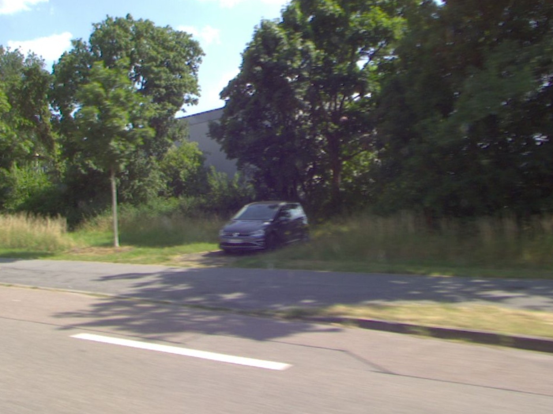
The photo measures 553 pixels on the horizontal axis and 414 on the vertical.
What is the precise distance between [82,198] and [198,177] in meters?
8.97

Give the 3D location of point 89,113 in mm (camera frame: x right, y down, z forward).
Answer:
(-6372, -3055, 18971)

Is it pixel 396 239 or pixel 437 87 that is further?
pixel 437 87

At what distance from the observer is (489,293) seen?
32.0 feet

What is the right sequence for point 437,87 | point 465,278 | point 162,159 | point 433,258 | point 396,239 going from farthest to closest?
point 162,159 > point 437,87 > point 396,239 > point 433,258 > point 465,278

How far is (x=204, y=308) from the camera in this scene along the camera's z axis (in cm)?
968

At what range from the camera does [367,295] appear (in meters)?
9.98

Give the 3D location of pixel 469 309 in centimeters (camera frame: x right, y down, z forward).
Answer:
(280, 144, 839)

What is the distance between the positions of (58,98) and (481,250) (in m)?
29.7

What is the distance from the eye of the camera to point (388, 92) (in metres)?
19.3

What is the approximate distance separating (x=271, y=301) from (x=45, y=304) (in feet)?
13.3

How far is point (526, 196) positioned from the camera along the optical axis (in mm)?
19197

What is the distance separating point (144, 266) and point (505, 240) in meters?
9.36

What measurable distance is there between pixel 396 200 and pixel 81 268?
1091cm

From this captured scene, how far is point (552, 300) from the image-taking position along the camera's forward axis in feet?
29.6

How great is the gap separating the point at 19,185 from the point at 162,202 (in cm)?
1176

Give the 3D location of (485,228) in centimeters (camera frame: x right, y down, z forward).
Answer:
(521, 53, 1443)

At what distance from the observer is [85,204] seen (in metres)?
35.0

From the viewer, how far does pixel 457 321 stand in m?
7.71

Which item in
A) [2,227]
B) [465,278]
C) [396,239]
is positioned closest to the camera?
[465,278]

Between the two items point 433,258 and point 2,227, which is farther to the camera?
point 2,227

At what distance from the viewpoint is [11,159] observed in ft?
167

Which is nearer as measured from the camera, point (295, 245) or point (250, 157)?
point (295, 245)
